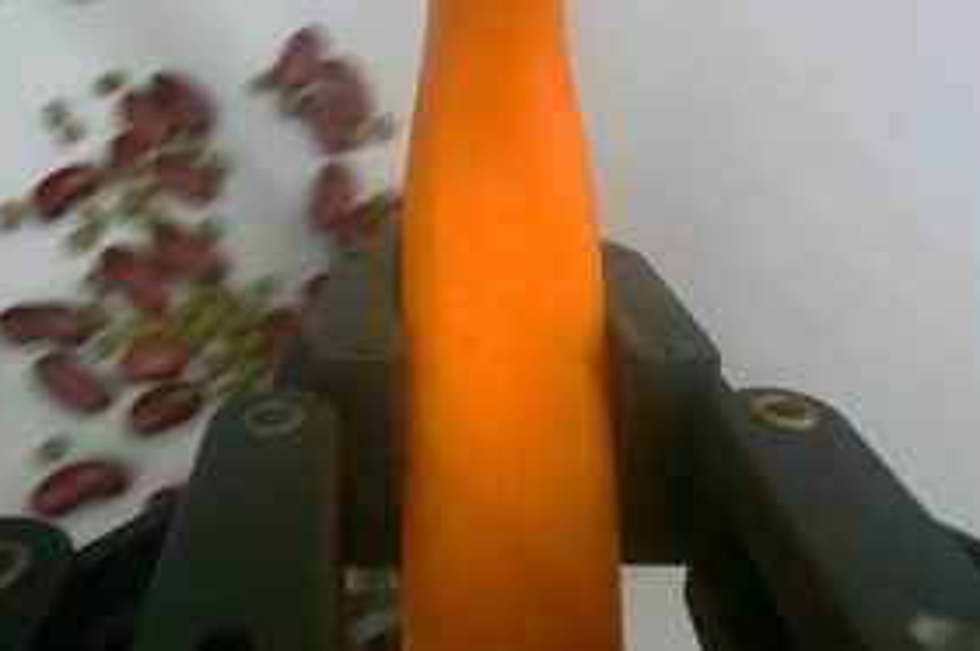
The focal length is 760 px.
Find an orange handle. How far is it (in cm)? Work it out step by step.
Position in the image: (512, 614)
Opposite edges: (405, 312), (604, 304)
Apparent span = √((604 − 405)² + (312 − 304)²) = 199 px
Real span ≈ 2.0 cm
Distance = focal length × real span / apparent span = 760 × 2.0 / 199 = 7.6 cm
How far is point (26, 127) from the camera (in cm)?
15.3
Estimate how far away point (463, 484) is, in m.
0.073
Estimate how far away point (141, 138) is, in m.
0.156
